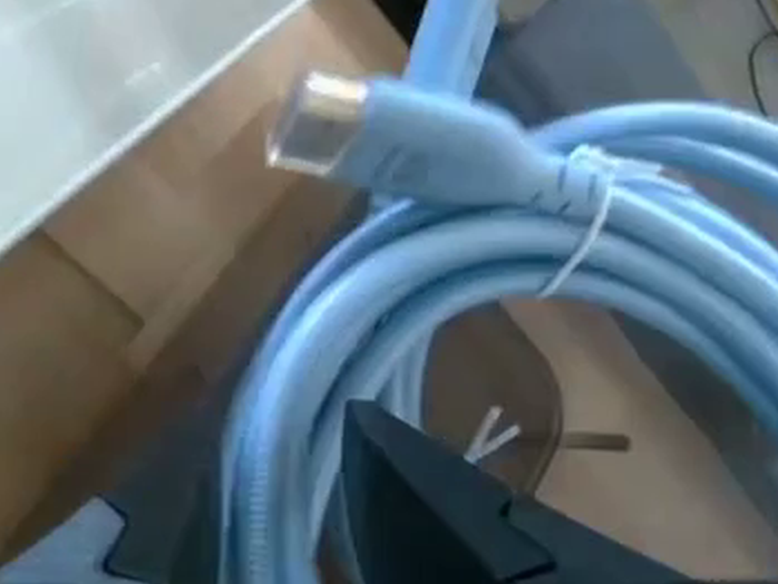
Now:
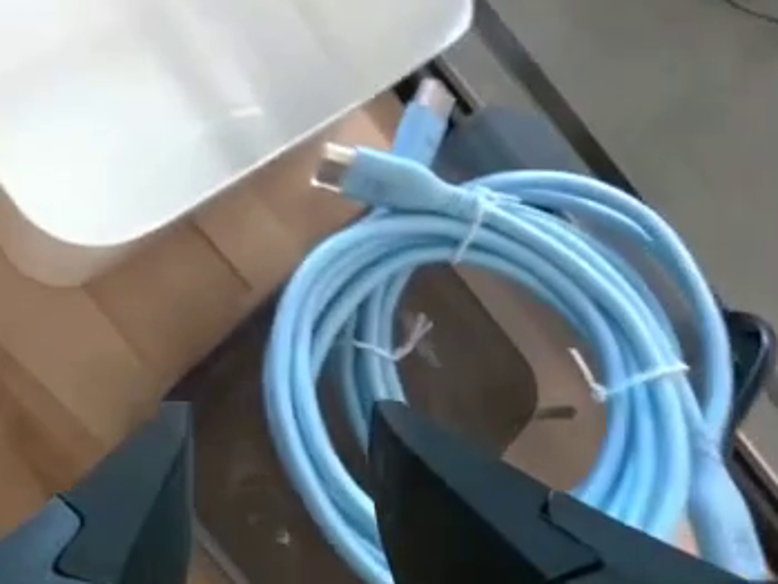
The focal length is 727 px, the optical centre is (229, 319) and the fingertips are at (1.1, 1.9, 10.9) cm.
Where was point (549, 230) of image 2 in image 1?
[710, 225]
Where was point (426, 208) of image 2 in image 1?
[500, 200]
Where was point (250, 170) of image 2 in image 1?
[135, 141]
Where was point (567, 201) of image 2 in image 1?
[708, 158]
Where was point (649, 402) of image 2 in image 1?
out of view
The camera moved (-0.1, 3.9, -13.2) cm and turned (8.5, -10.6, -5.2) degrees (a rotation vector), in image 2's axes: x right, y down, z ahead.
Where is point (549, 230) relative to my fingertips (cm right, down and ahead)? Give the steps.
In image 1: (710, 225)
Lens distortion: small
With the camera's turn undone = (710, 225) rotated by (-8.5, 10.6, 5.2) degrees = (933, 385)
Disparity in x = 933 − 549 = 384 px
Pixels from centre = 933 − 229 = 704 px
Depth = (focal length × move right − pixels from centre × move ahead) ÷ disparity = (727 × (-0.1) − 704 × (-13.2)) ÷ 384 = (-72.7 − (-9292.8)) ÷ 384 = 9220.1 ÷ 384 = 24.0 cm
Right of the camera = (x − centre x) × depth ÷ focal length = (549 − 229) × 24.0 ÷ 727 = 10.6 cm
Down from the camera = (y − centre y) × depth ÷ focal length = (230 − 319) × 24.0 ÷ 727 = -2.9 cm
From the fingertips = (right, down, depth) − fingertips = (10.6, -2.9, 24.0) − (1.1, 1.9, 10.9) = (9.5, -4.8, 13.1) cm
Would the fingertips close on that exact spot? no
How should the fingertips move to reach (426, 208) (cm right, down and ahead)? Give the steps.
In image 1: (500, 200)
Lens distortion: small
With the camera's turn undone = (500, 200) rotated by (-8.5, 10.6, 5.2) degrees = (668, 337)
Disparity in x = 668 − 426 = 242 px
Pixels from centre = 668 − 229 = 439 px
Depth = (focal length × move right − pixels from centre × move ahead) ÷ disparity = (727 × (-0.1) − 439 × (-13.2)) ÷ 242 = (-72.7 − (-5794.8)) ÷ 242 = 5722.1 ÷ 242 = 23.6 cm
Right of the camera = (x − centre x) × depth ÷ focal length = (426 − 229) × 23.6 ÷ 727 = 6.4 cm
Down from the camera = (y − centre y) × depth ÷ focal length = (208 − 319) × 23.6 ÷ 727 = -3.6 cm
From the fingertips = (right, down, depth) − fingertips = (6.4, -3.6, 23.6) − (1.1, 1.9, 10.9) = (5.3, -5.5, 12.7) cm
Would the fingertips close on that exact spot? no
